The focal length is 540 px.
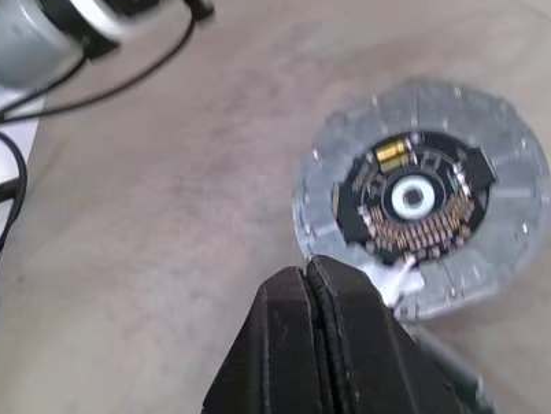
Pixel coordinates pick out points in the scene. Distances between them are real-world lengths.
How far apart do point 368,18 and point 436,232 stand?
0.294m

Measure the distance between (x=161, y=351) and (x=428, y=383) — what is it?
0.195 metres

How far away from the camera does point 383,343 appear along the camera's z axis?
68mm

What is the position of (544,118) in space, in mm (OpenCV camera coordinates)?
(141, -46, 288)

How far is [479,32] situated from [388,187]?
0.751 feet

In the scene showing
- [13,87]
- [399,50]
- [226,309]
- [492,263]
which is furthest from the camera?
[399,50]

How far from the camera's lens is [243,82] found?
0.408 metres

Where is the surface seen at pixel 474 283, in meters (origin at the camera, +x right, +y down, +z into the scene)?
(0.062, 0.024, 0.169)

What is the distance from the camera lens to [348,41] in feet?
1.346

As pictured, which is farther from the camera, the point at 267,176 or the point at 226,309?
the point at 267,176

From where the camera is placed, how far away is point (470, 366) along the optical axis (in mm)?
194

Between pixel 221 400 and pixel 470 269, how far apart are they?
0.420 ft

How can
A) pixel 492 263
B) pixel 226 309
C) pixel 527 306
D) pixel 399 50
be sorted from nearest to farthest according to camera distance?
pixel 492 263
pixel 527 306
pixel 226 309
pixel 399 50

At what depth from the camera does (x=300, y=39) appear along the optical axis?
0.437m

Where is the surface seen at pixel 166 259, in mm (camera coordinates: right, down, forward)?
(-59, 29, 289)

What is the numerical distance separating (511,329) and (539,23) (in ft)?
0.789

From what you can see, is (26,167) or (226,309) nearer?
(226,309)

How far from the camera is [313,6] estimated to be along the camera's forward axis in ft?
1.573

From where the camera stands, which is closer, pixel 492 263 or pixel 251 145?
pixel 492 263

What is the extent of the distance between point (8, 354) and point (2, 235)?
115 millimetres

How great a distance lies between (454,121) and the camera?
0.197 meters

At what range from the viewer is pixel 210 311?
0.822ft

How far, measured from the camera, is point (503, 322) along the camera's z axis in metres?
0.205
